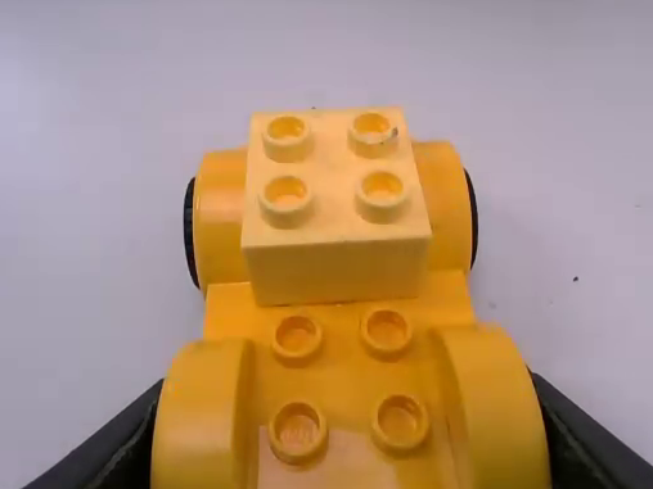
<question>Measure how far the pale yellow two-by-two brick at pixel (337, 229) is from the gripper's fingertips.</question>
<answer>36 mm</answer>
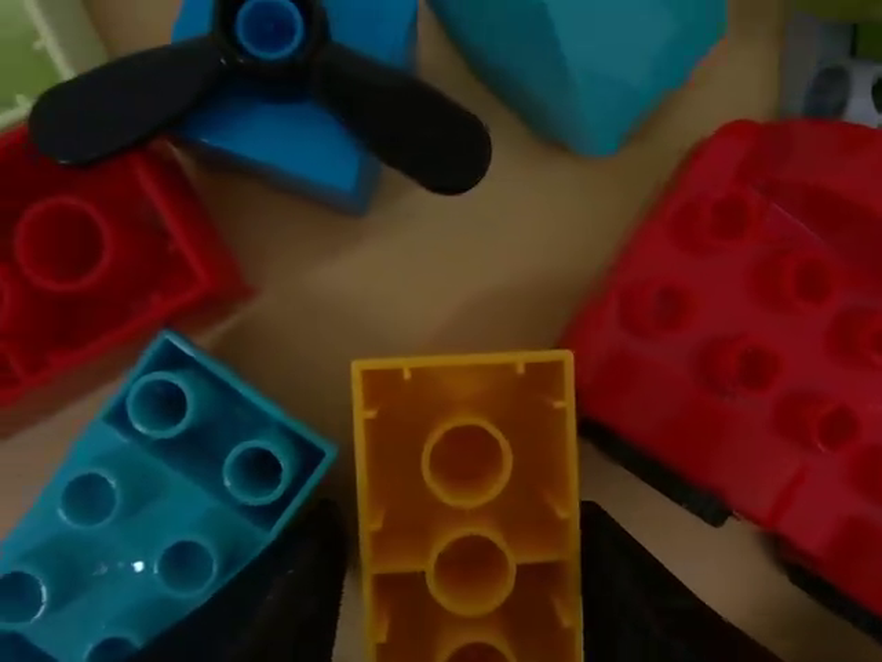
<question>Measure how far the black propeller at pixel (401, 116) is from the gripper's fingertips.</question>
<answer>69 mm</answer>
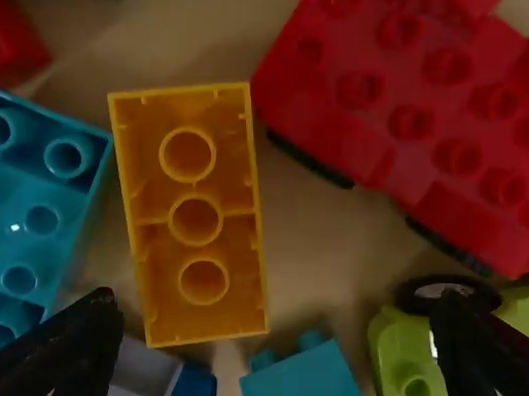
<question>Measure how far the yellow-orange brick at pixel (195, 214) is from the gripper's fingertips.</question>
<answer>32 mm</answer>
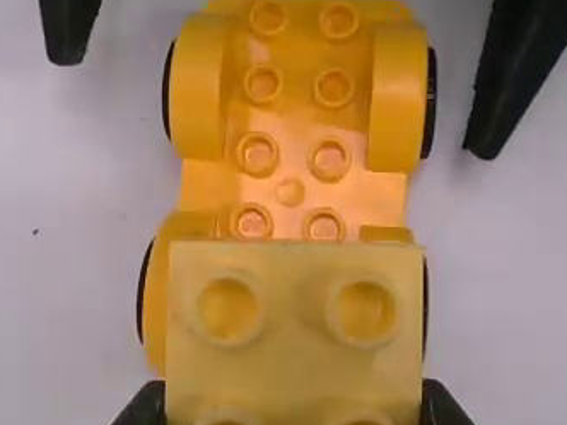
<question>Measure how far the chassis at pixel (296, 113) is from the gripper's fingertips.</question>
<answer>75 mm</answer>
